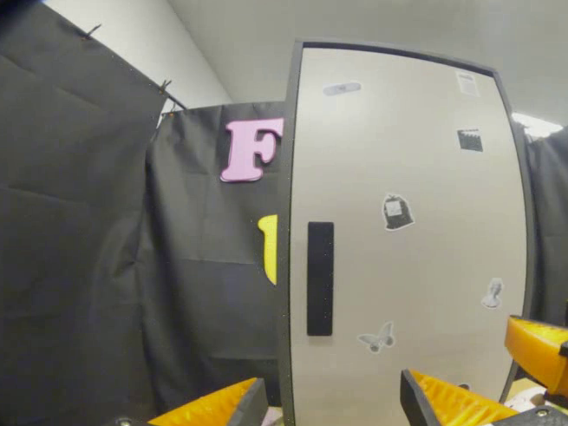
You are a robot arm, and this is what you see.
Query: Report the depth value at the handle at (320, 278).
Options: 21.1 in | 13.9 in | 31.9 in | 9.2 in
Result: 13.9 in
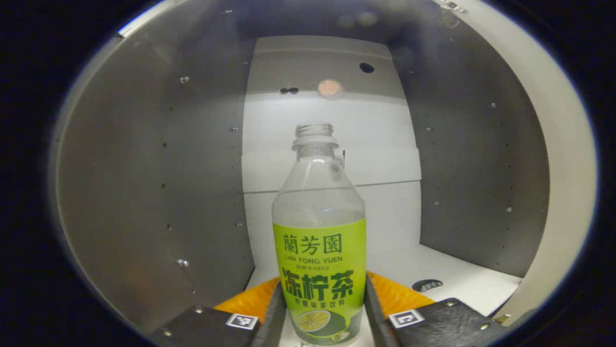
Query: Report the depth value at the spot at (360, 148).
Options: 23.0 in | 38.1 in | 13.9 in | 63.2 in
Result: 13.9 in
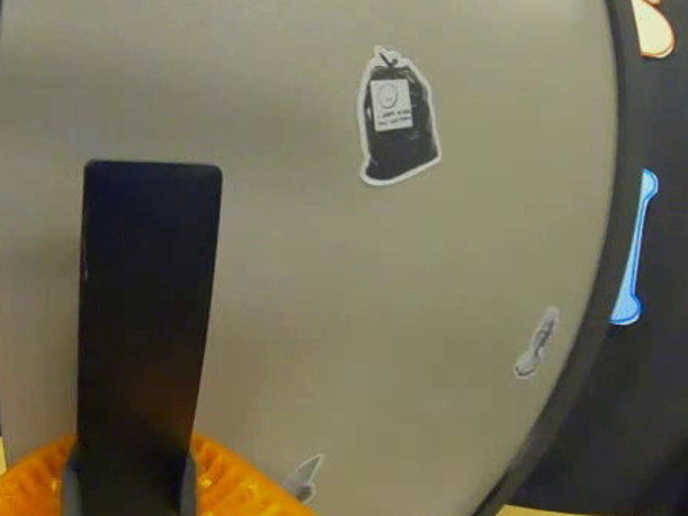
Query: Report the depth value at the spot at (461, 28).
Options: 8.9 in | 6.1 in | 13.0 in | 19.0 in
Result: 6.1 in
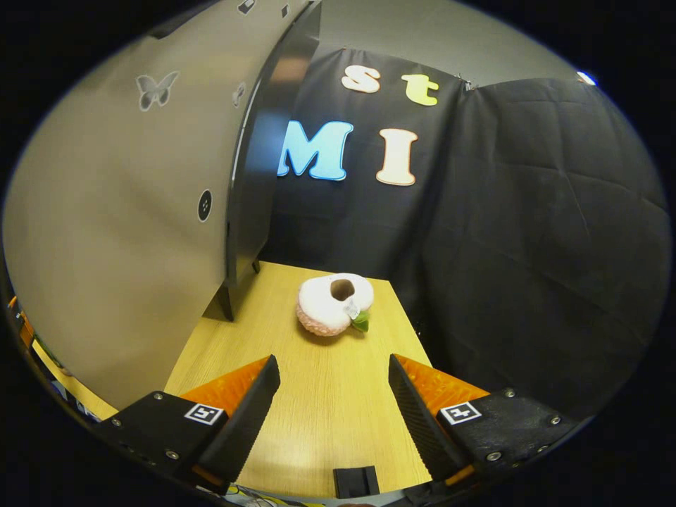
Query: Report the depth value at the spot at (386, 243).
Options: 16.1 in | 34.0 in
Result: 34.0 in
